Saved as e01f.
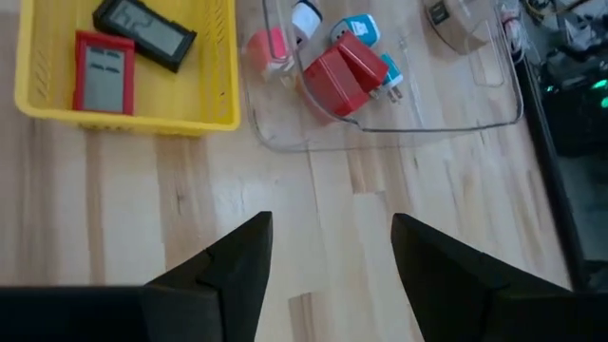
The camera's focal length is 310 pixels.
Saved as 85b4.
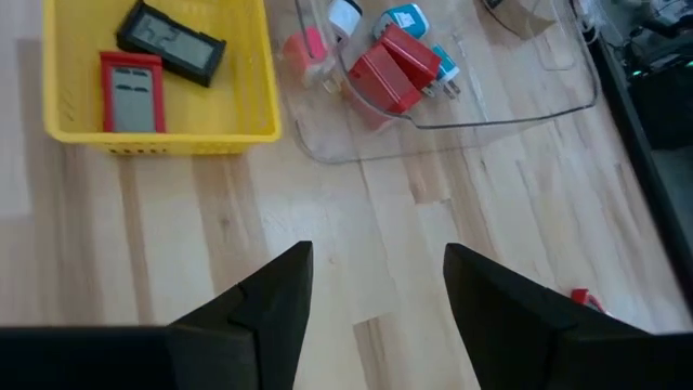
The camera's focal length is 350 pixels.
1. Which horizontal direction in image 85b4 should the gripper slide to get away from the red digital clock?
right
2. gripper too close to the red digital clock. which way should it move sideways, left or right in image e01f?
right
